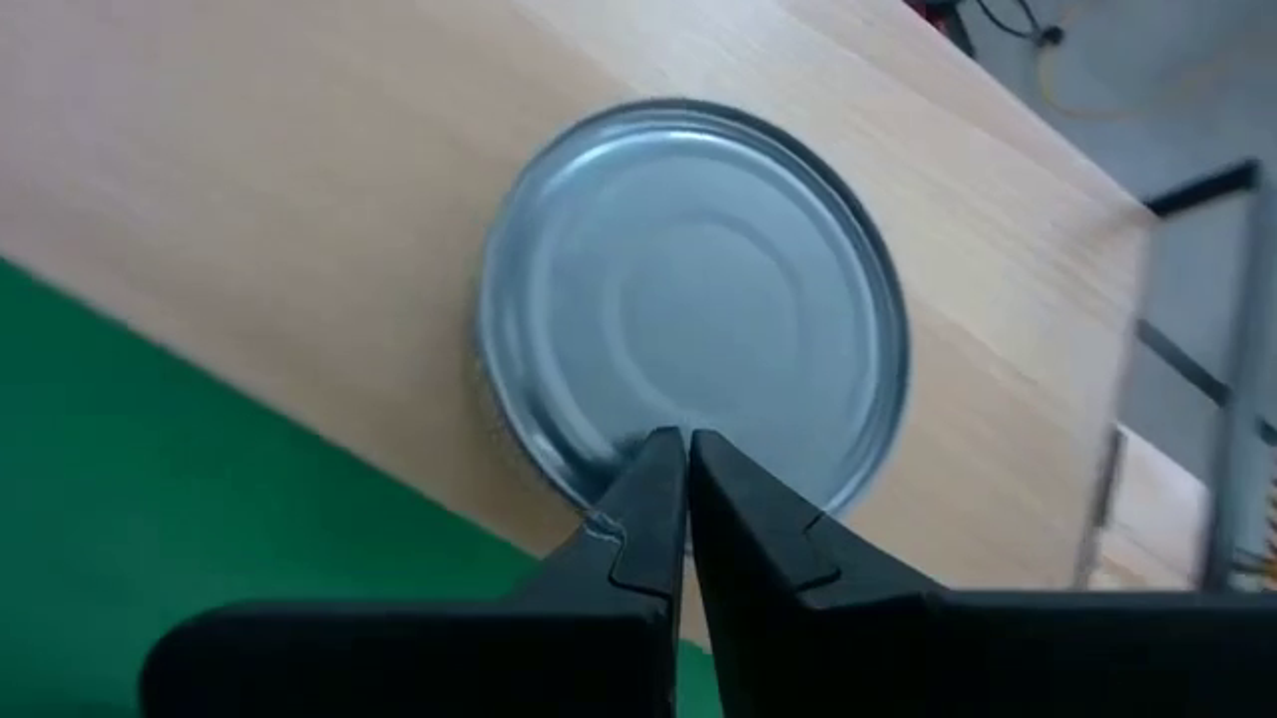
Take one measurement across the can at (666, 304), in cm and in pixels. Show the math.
Real span ≈ 9.1 cm
Opposite edges: (478, 301), (904, 308)
Span in the image = √((904 - 478)² + (308 - 301)²) = 426 px
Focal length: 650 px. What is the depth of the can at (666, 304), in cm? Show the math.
Depth = focal length × real span / span in the image = 650 × 9.1 / 426 = 13.9 cm
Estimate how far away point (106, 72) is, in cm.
12.0
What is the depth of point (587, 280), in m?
0.125
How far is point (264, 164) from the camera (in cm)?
12.6
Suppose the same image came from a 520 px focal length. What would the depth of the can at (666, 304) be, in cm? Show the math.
Depth = focal length × real span / span in the image = 520 × 9.1 / 426 = 11.1 cm
